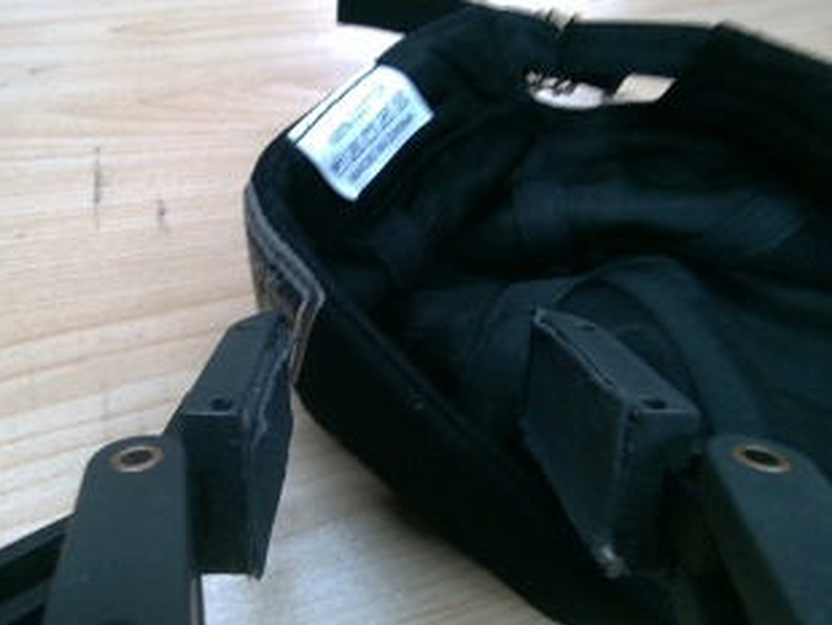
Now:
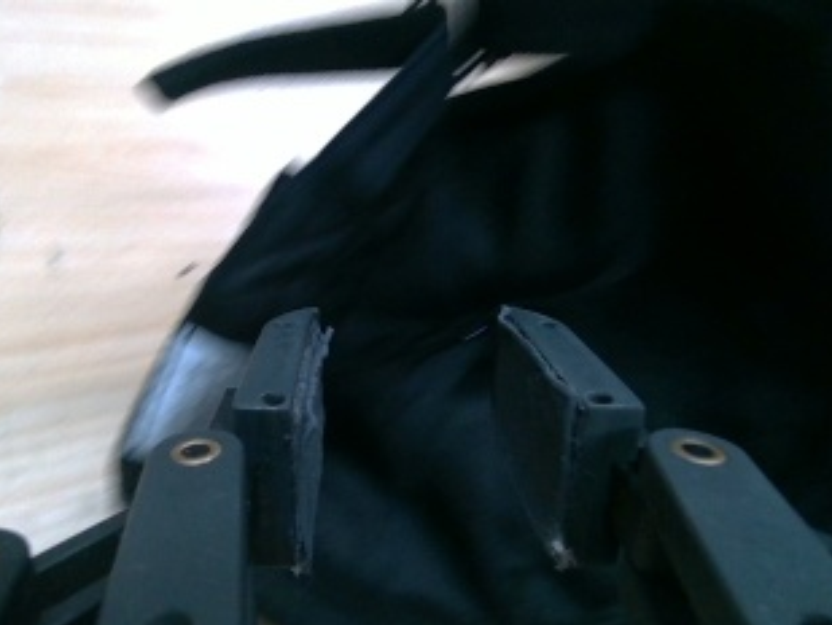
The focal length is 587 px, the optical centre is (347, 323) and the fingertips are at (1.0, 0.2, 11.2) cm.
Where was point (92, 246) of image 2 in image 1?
[201, 197]
